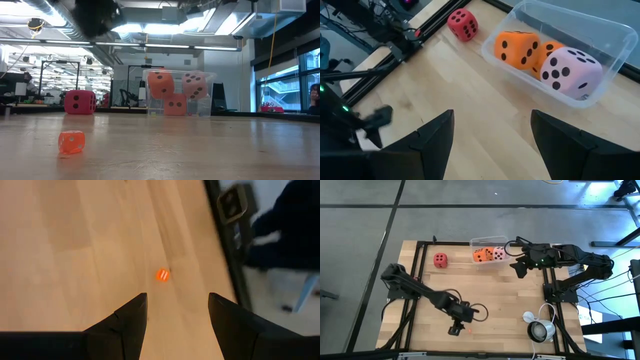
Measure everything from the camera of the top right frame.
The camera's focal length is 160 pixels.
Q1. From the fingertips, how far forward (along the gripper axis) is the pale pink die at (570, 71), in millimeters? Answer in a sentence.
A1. Along the tool axis, the pale pink die at (570, 71) sits beyond the tool tip by 185 mm.

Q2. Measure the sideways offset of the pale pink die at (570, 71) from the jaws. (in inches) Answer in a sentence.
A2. The left/right displacement of the pale pink die at (570, 71) relative to the tool tip is 6.0 in right.

